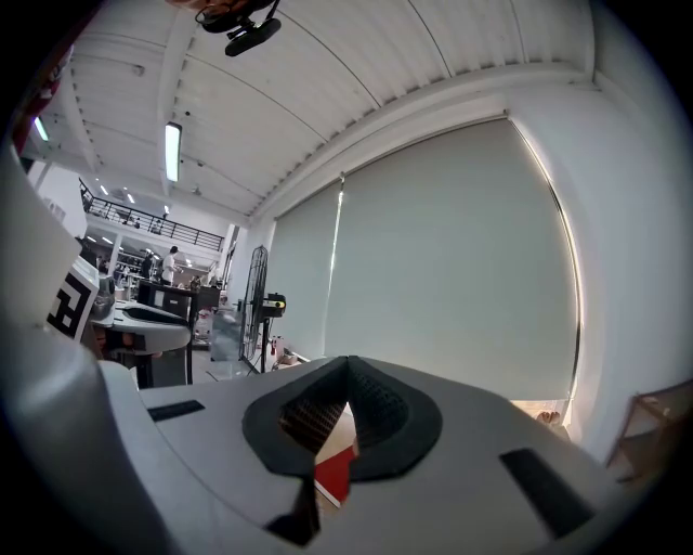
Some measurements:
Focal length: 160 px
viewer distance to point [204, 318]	236.6 cm
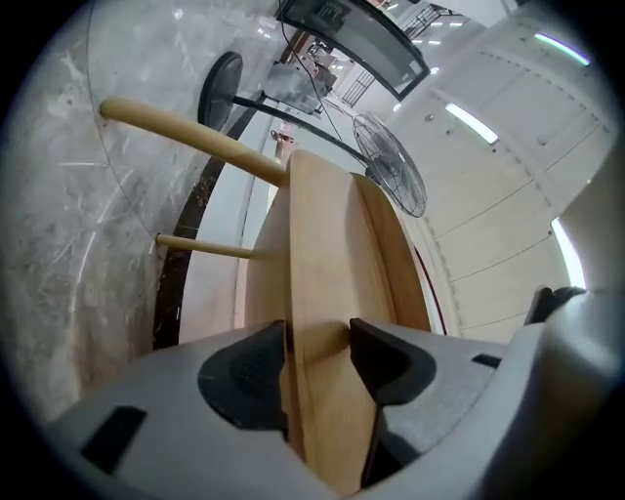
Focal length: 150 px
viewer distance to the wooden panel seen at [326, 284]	10.8 cm
